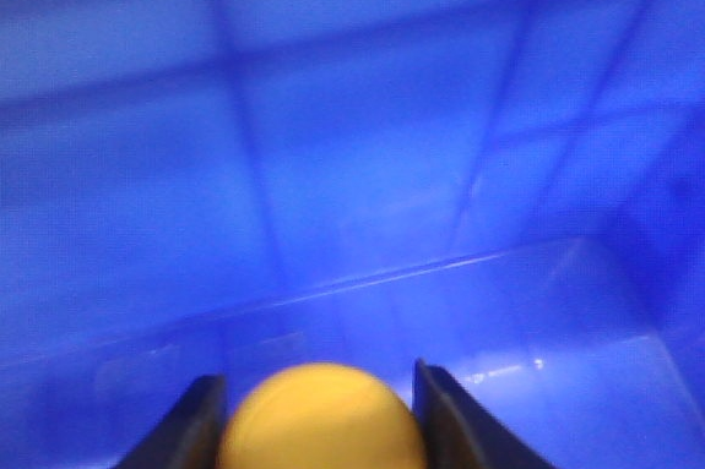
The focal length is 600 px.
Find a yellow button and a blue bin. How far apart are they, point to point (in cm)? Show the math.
Yellow button: at (321, 467), depth ≈ 9.7 cm
Blue bin: at (237, 174), depth ≈ 15.6 cm
Gap across the image ≈ 5.9 cm
Depth gap = 15.6 - 9.7 = 5.9 cm
Total distance = sqrt(gap across the image^2 + depth gap^2) = sqrt(5.9^2 + 5.9^2) = 8.3 cm
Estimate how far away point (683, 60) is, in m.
0.155
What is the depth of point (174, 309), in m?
0.215
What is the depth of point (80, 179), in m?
0.145
